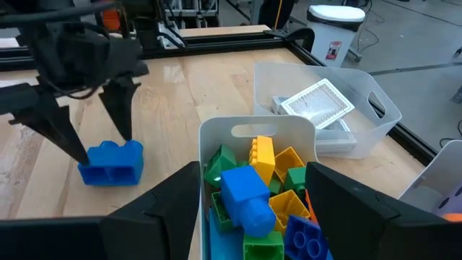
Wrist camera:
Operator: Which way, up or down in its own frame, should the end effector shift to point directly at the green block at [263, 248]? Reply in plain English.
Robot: To aim directly at the green block at [263, 248], the end effector must shift, in its own frame, down.
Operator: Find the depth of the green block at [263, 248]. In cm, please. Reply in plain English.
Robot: The z-distance from the camera to the green block at [263, 248] is 17.4 centimeters.
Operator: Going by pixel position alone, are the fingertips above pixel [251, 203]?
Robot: Yes.
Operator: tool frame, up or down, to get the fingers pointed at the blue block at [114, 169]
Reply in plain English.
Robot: To aim directly at the blue block at [114, 169], the end effector must shift, in its own frame, down.
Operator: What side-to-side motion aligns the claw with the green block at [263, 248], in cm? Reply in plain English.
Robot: The sideways correction needed to align the end effector with the green block at [263, 248] is 1.3 centimeters right.
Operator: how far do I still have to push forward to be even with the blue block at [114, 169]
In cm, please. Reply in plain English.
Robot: For the fingertips to be even with the blue block at [114, 169], the arm must advance 14.7 centimeters.
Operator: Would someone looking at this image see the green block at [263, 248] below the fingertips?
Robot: Yes.
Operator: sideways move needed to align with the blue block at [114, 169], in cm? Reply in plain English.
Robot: The left/right displacement of the blue block at [114, 169] relative to the tool tip is 15.1 centimeters left.
